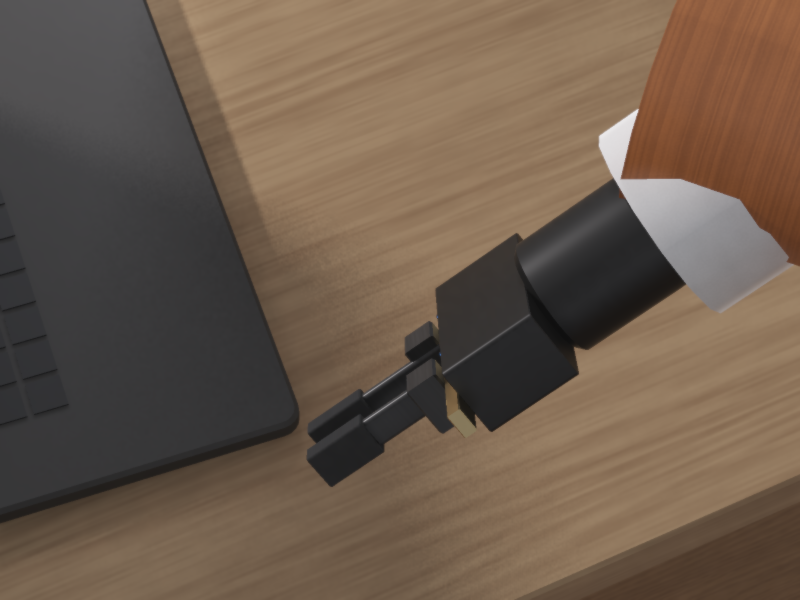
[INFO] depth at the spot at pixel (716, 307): 86.7 cm
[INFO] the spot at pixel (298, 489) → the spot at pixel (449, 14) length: 27.7 cm
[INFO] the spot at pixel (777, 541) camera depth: 171.5 cm
